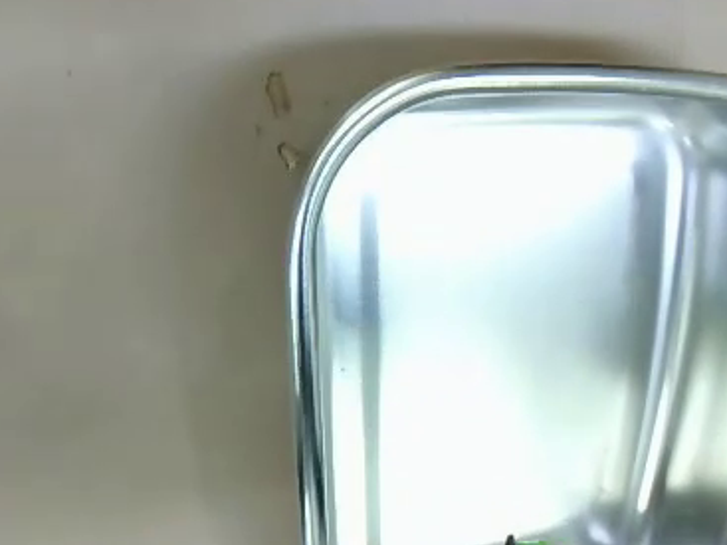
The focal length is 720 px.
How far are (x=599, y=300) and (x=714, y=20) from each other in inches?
3.38

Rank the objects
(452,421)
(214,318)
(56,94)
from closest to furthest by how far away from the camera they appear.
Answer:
(56,94), (214,318), (452,421)

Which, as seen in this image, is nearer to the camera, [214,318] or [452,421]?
[214,318]

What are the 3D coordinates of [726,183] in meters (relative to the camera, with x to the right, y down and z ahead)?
(0.093, -0.025, 0.169)

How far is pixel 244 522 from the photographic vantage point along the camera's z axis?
0.189 metres

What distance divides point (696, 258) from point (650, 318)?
2.3cm

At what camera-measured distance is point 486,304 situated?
18.3cm

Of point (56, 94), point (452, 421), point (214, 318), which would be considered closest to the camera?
point (56, 94)

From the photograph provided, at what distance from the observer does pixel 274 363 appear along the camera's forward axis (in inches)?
6.93

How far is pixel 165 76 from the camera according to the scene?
149mm

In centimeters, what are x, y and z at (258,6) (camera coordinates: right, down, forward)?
(-2.2, -5.9, 15.0)

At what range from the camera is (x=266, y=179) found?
0.531ft

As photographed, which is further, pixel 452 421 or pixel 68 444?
pixel 452 421

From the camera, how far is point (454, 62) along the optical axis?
16.4 cm

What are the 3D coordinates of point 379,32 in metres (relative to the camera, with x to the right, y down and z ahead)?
(0.004, -0.054, 0.158)

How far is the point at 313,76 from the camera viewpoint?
0.516 feet

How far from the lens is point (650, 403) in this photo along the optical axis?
0.204m

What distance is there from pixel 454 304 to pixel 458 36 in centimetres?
6.6

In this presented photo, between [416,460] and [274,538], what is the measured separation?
0.152 feet

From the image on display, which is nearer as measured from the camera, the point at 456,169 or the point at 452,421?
the point at 456,169

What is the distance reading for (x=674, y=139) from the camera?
0.178 metres

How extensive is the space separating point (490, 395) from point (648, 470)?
0.064 m

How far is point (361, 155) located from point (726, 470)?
12.8cm
